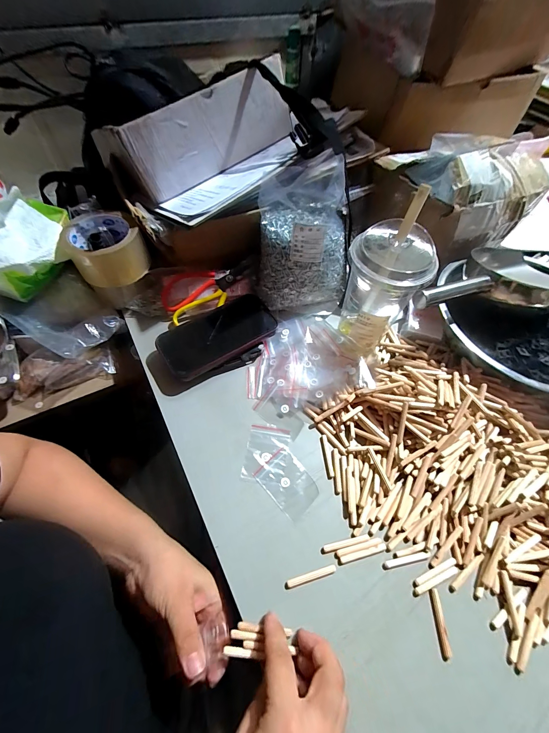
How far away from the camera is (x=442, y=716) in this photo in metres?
0.240

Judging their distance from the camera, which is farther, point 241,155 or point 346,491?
point 241,155

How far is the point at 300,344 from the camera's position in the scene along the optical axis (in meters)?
0.418

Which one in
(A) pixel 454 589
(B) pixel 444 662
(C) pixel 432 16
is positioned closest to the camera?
(B) pixel 444 662

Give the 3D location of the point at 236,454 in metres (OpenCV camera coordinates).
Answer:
(-0.045, 0.106, 0.349)

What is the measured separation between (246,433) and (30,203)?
1.386ft

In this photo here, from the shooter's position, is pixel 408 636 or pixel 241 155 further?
pixel 241 155

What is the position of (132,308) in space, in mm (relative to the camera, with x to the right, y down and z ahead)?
(-218, -89, 449)

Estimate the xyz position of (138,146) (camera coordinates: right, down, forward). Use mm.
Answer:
(-167, -269, 357)

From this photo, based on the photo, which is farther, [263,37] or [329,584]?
[263,37]

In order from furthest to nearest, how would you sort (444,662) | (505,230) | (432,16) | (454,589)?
(505,230) > (432,16) > (454,589) > (444,662)

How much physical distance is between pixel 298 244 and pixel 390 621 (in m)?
0.416

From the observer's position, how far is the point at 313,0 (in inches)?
18.39

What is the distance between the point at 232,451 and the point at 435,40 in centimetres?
58.3

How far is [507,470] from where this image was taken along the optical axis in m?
0.317

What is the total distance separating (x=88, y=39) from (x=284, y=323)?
17.72 inches

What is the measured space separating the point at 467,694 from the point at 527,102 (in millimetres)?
797

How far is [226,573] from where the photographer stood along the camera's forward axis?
0.951 ft

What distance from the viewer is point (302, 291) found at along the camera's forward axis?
430 mm

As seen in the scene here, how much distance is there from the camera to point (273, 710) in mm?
198

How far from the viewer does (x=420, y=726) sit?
23.6 centimetres

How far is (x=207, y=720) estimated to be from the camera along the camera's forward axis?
0.359 m

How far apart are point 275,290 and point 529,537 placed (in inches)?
16.15
